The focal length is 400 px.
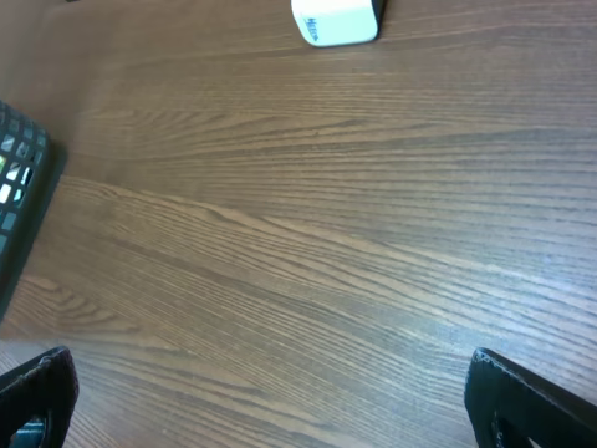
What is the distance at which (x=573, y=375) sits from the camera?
285 millimetres

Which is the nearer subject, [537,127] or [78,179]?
[537,127]

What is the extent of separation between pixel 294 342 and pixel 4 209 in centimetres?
48.9

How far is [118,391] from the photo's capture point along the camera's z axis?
1.479 ft

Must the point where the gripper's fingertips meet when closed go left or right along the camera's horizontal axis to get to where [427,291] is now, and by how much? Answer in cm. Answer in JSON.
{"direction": "right", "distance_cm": 11.3}

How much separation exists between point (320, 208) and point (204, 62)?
0.31 metres

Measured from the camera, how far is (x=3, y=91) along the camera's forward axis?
0.86 metres

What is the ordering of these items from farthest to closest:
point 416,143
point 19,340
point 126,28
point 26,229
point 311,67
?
point 126,28, point 26,229, point 19,340, point 311,67, point 416,143

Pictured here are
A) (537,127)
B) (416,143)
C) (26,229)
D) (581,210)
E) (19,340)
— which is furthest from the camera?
(26,229)

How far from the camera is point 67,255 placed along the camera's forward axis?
56.9 cm

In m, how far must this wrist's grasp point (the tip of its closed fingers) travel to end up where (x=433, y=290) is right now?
0.27

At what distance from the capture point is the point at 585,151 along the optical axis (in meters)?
0.33

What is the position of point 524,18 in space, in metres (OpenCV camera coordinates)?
(0.205, -0.187, 0.379)

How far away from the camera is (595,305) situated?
0.961 ft

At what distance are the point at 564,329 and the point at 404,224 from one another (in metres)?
0.14

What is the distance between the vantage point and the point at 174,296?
18.04 inches

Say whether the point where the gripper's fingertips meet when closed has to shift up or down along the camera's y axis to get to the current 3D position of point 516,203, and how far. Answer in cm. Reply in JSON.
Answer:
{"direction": "up", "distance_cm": 5.1}

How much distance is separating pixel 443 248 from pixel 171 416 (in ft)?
1.04

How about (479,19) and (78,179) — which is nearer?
(479,19)

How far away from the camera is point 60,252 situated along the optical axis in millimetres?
581

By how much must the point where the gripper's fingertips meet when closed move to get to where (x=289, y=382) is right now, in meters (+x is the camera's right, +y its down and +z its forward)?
(-0.002, 0.110, 0.274)

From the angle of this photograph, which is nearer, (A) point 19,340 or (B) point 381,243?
(B) point 381,243

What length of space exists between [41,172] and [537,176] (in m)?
0.66

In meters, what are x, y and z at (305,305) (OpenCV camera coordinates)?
(0.006, 0.077, 0.385)

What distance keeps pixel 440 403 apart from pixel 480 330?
63 millimetres

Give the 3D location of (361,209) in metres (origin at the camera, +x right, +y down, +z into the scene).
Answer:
(0.059, -0.014, 0.390)

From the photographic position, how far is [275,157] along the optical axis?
456 millimetres
